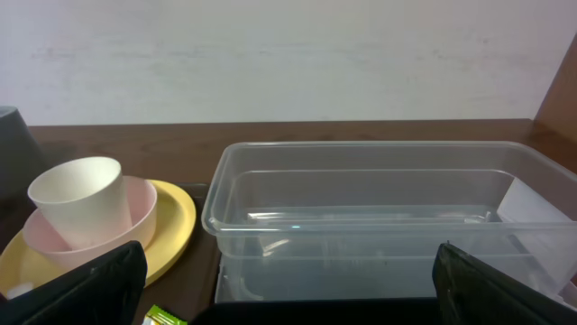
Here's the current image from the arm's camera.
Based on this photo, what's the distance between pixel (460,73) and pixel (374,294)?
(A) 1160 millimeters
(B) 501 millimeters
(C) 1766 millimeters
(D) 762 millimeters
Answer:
B
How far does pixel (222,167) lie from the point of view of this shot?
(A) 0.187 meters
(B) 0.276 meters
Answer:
B
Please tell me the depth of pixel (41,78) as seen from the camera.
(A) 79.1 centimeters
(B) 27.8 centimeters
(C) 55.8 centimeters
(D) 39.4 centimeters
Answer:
C
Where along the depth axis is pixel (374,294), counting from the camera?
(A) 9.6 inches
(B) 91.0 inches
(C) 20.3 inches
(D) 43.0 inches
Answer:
A
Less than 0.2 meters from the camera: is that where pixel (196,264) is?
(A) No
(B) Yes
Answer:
A
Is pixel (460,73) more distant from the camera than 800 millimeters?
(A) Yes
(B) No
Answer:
B
